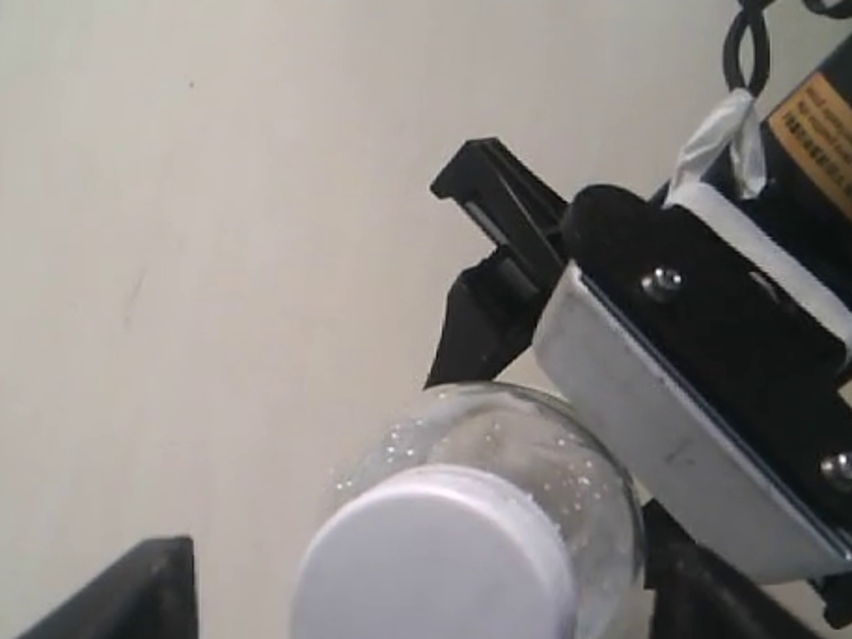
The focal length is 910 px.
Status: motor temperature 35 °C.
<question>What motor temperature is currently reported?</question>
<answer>The reported motor temperature is 35 °C.</answer>
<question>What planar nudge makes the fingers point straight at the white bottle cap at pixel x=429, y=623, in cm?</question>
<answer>left by 0.1, down by 0.9</answer>
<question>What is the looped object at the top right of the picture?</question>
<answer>A black cable.</answer>
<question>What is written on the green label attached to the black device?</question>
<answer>The label on the black device is orange rather than green, and its text is too blurry to read.</answer>
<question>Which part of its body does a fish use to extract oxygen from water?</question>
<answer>A fish uses its gills to extract oxygen from water.</answer>
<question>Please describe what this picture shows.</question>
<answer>A clear container with a white lid stands on a pale surface beside a black and silver mechanical device with an orange label and a black cable, while dark gripper fingers appear at the lower edge.</answer>
